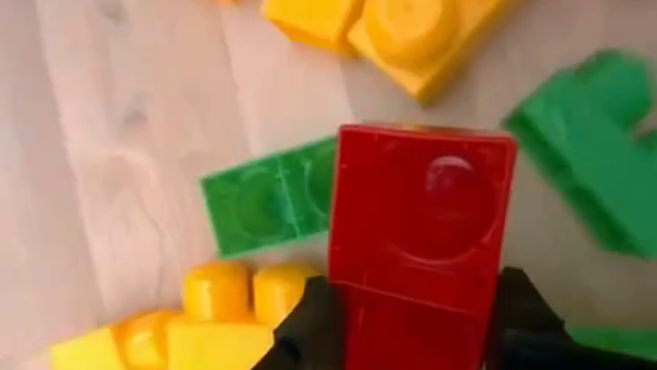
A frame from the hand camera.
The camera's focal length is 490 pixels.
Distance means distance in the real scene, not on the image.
A straight line from the spot at pixel (128, 256) to the spot at pixel (350, 189) would be 0.17m long.
Comparing the spot at pixel (526, 87) and the spot at pixel (472, 195), the more distant object is the spot at pixel (526, 87).
Relative to the camera, the spot at pixel (508, 235) is deeper than the spot at pixel (621, 238) by 0.03m.
The extra depth of the spot at pixel (128, 256) over the spot at pixel (631, 245) is 0.08m.
The range from the camera to the spot at pixel (350, 189) is 0.10m.
